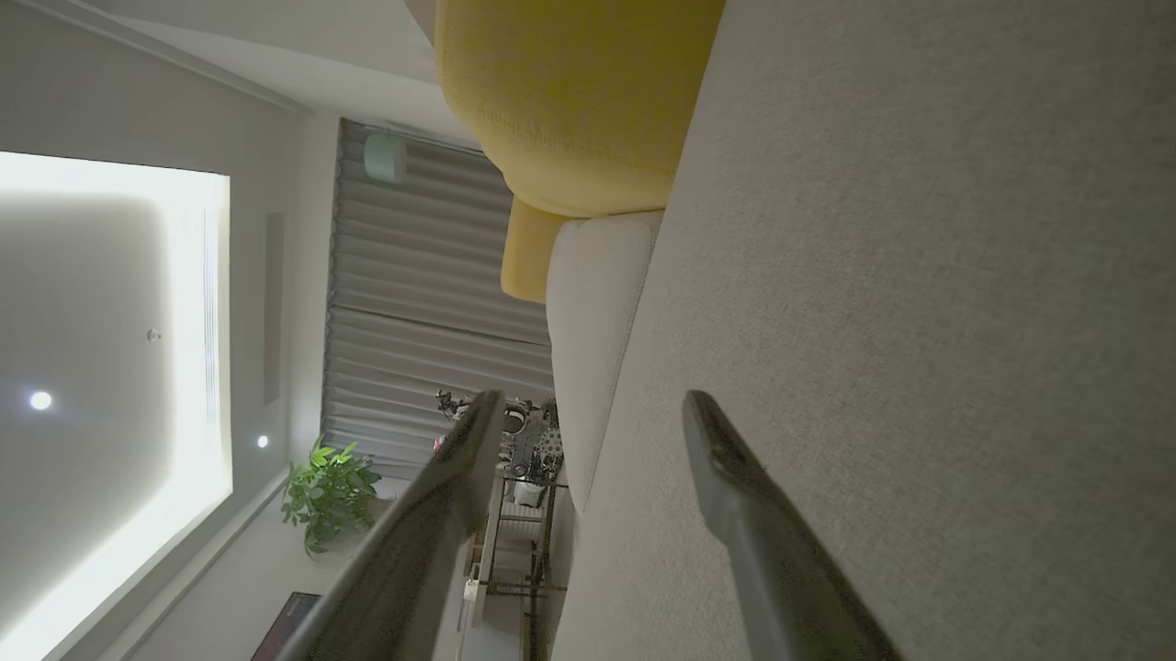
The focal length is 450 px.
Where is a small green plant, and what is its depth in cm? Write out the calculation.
Position in the image: (328, 494)
Opposite edges: (284, 513), (370, 468)
Span in pixels = sqrt((370 - 284)^2 + (513 - 468)^2) = 97 px
Actual span ≈ 71.1 cm
Depth = focal length * actual span / span in pixels = 450 * 71.1 / 97 = 329.8 cm
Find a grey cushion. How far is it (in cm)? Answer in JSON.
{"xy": [908, 296], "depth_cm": 14.9}
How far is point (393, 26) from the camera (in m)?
1.606
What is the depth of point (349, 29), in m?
1.604
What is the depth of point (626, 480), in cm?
38.1
